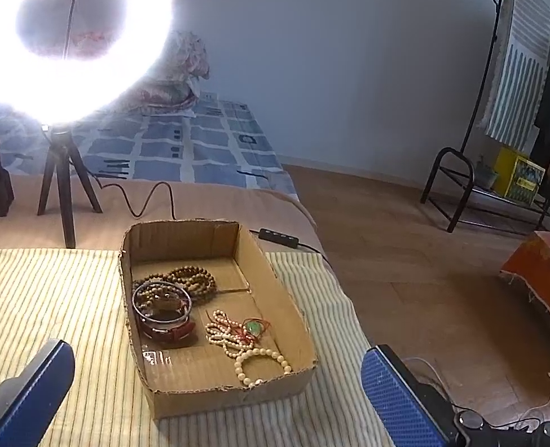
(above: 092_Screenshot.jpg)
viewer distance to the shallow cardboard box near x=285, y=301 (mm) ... 396
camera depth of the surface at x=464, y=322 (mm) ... 1083
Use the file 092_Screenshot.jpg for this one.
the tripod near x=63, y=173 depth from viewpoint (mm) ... 446
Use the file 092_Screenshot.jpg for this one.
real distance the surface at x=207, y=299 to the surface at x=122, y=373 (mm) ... 154
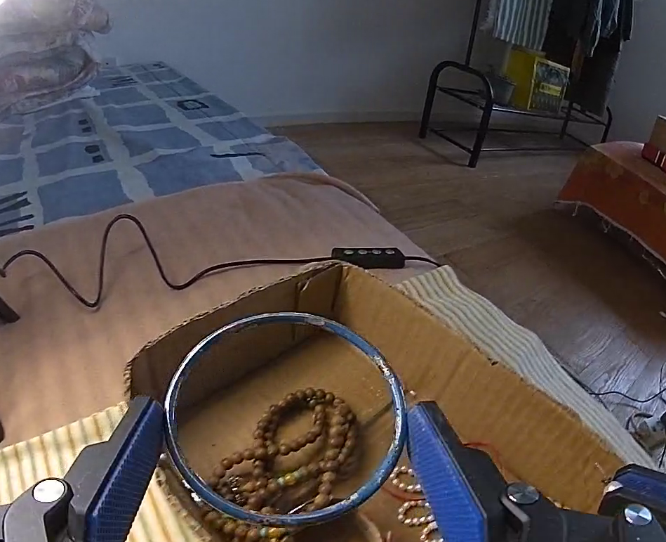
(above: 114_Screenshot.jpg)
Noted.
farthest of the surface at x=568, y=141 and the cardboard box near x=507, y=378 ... surface at x=568, y=141
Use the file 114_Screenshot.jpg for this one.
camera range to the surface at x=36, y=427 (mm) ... 217
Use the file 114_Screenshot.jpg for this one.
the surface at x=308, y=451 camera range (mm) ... 229
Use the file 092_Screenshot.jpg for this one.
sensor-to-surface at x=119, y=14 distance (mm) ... 366
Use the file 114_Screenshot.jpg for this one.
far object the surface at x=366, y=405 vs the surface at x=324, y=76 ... surface at x=324, y=76
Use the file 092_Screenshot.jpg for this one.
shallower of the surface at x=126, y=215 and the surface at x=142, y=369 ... surface at x=142, y=369
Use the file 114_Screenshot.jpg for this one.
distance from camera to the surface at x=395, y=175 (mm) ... 1484
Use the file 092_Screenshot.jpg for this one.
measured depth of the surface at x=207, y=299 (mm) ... 438
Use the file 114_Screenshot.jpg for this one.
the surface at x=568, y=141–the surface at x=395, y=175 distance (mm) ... 1869
